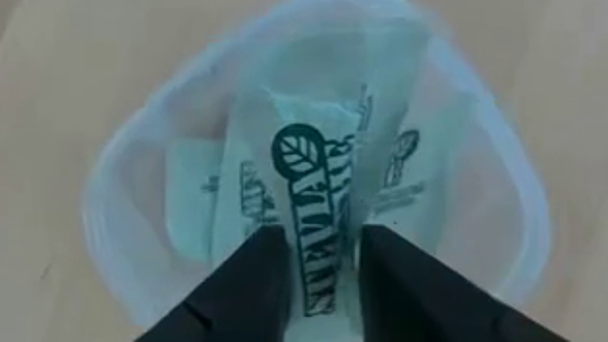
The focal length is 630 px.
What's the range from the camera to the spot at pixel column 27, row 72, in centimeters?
Its depth is about 16.6 cm.
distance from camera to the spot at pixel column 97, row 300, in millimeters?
Roughly 175 mm.
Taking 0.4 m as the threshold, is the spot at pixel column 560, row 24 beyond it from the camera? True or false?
false
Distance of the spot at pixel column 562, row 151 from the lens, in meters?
Roughly 0.197 m from the viewpoint.
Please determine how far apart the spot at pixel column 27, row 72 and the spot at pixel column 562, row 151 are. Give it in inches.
Straight line: 6.3 in.
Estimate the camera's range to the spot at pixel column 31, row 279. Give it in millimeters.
Around 171 mm.
